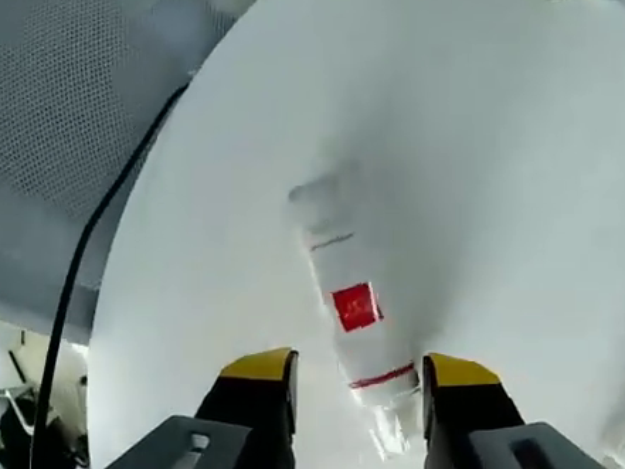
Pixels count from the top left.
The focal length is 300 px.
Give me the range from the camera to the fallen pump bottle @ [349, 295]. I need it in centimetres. 10.6 centimetres
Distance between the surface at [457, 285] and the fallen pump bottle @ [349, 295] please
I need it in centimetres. 5.6 centimetres
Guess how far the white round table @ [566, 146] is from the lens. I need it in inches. 4.6 inches
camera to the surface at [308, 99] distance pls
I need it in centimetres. 15.8 centimetres
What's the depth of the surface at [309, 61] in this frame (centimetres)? 16.3 centimetres
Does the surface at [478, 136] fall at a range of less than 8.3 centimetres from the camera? no
